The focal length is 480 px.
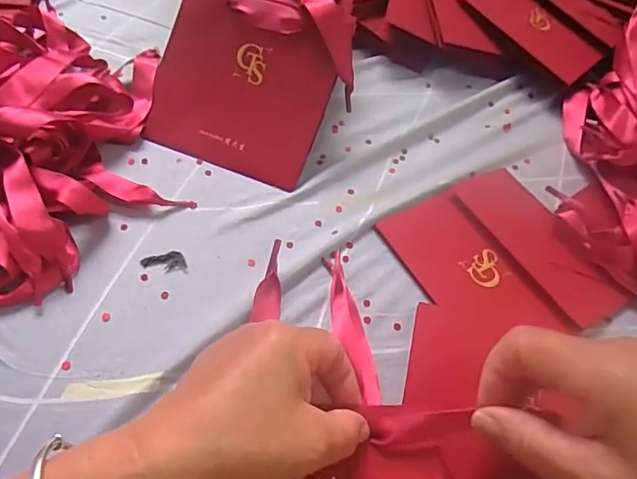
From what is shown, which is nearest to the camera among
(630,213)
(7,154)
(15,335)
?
(15,335)

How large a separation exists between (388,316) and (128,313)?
17.5cm

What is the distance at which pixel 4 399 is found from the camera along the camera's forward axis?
27.0cm

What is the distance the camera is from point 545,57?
48.1 cm

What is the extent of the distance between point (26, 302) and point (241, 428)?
0.194 metres

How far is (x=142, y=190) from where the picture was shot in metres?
0.356

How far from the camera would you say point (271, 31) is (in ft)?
1.271

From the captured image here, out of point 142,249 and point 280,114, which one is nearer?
point 142,249

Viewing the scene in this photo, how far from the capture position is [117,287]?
32.0cm

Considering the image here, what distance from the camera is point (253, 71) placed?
391 millimetres

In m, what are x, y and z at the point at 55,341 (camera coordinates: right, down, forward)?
(-0.166, 0.065, 0.291)

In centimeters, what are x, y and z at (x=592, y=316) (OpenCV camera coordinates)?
(18.8, 5.3, 33.9)

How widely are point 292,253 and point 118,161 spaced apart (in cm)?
16.7

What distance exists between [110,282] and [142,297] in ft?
0.086

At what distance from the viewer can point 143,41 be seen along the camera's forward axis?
49.0 centimetres

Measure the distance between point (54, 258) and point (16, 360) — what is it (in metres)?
0.067

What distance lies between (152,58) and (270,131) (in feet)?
0.500

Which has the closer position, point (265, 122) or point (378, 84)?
point (265, 122)

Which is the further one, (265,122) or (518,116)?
(518,116)

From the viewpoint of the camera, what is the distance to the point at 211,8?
0.395m

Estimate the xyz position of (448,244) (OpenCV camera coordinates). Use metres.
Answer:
(0.098, 0.004, 0.367)

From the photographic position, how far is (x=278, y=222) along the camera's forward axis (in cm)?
36.4

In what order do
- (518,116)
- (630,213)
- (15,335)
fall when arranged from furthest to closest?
(518,116) > (630,213) > (15,335)
